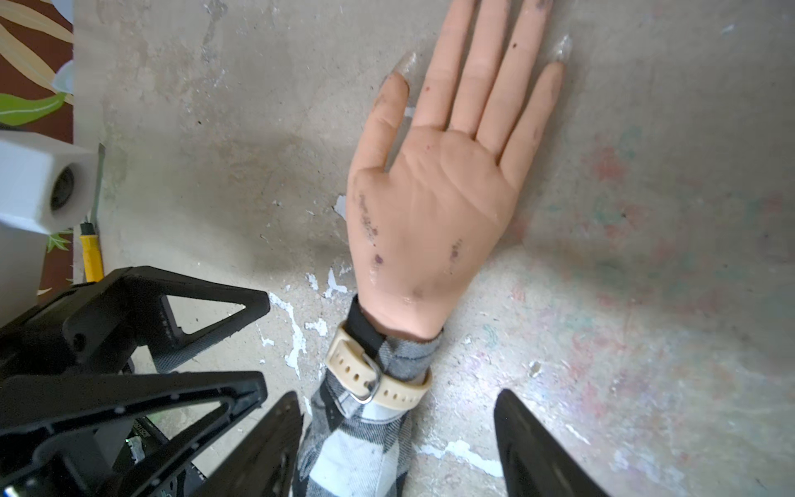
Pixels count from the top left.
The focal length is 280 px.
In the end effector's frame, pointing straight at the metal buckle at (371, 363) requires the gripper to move down.
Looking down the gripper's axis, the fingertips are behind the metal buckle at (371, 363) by 0.037 meters.
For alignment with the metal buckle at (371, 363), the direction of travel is left.
